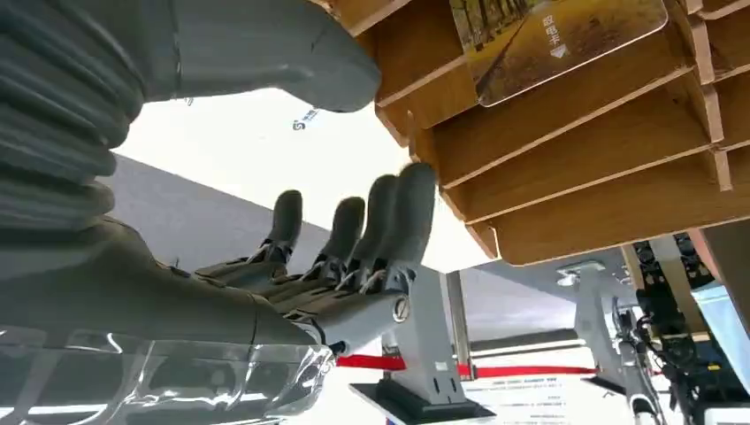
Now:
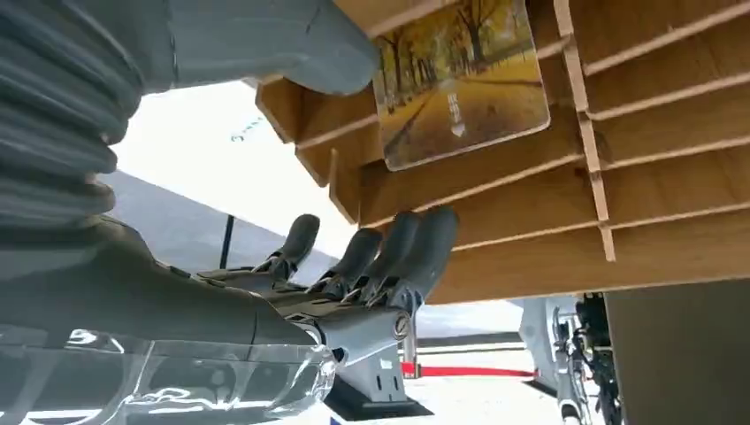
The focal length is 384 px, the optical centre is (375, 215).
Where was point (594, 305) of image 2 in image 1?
[657, 291]
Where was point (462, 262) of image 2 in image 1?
[550, 214]
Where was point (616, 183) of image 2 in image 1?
[727, 99]
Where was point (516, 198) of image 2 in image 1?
[607, 138]
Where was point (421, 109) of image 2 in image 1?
[513, 38]
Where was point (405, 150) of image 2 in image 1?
[499, 84]
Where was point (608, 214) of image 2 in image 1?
[723, 133]
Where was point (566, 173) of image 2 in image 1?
[661, 103]
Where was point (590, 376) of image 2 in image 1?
[658, 370]
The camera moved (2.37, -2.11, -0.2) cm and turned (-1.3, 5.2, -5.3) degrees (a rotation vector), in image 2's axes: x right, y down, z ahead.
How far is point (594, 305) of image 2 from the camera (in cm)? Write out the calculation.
Same point in image 1: (657, 291)
Lens distortion: small
Corrected for the turn = (657, 291) rotated by (1.3, -5.2, 5.3) degrees = (598, 300)
Parallax in y = 300 - 305 = -5 px, too small to triangulate
Estimated depth ~ 199.3 cm
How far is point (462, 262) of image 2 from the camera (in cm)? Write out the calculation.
Same point in image 1: (550, 214)
Lens distortion: small
Corrected for the turn = (550, 214) rotated by (1.3, -5.2, 5.3) degrees = (509, 220)
Parallax in x = 509 - 462 = 47 px
Pixels from centre = 509 - 375 = 134 px
Depth = (focal length * move right - pixels from centre * move ahead) / parallax = (384 * 2.37 - 134 * (-0.2)) / 47 = (910.08 - (-26.8)) / 47 = 936.88 / 47 = 19.9 cm
